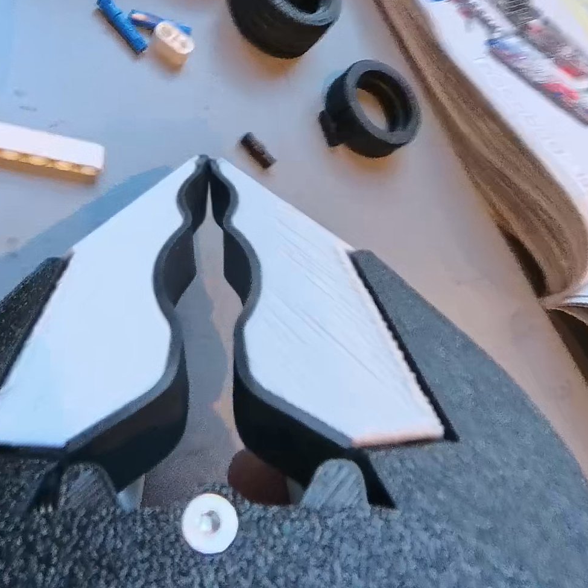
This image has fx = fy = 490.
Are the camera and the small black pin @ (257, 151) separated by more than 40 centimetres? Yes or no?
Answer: No.
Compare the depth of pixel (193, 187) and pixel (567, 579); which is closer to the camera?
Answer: pixel (567, 579)
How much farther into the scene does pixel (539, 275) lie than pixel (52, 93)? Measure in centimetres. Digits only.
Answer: 12.3
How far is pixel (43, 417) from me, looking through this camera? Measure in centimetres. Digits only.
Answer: 6.5
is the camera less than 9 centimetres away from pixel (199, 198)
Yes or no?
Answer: No.
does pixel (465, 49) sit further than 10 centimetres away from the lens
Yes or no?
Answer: Yes.
